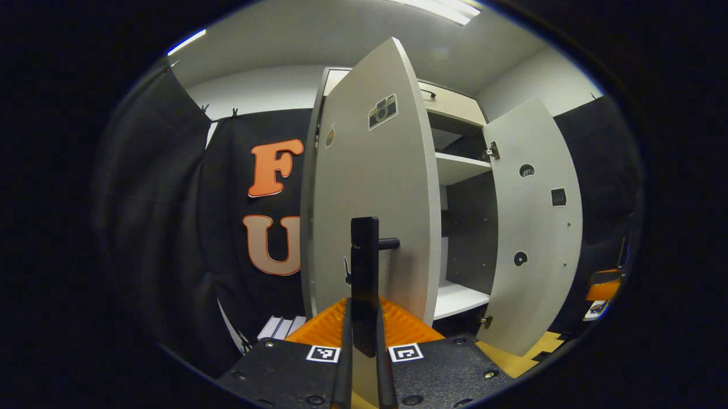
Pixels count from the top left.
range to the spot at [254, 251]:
44.2 centimetres
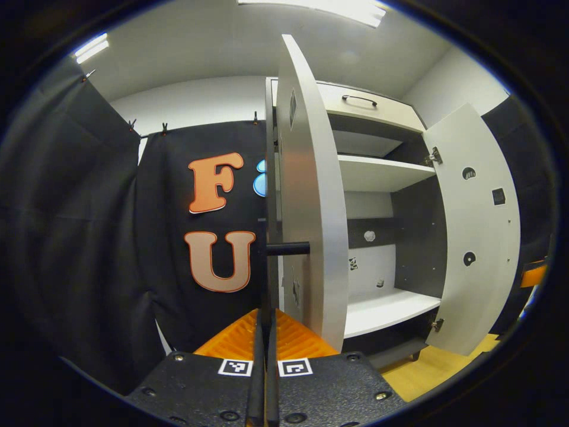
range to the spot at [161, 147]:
48.1 centimetres
